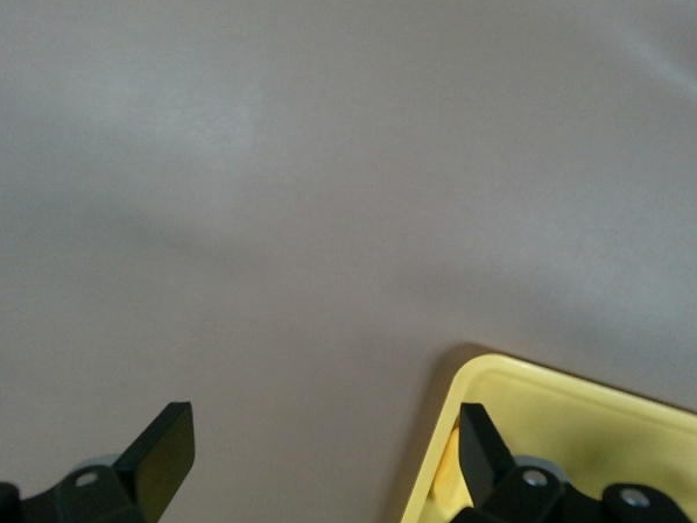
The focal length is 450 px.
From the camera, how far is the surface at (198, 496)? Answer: 0.475 m
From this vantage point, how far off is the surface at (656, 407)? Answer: 0.406 m
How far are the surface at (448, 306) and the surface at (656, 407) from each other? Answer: 0.209 m
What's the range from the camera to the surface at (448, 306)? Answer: 0.432 m
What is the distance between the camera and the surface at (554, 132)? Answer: 0.405 m
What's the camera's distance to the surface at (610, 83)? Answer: 0.396 m
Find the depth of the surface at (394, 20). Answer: 0.404 m
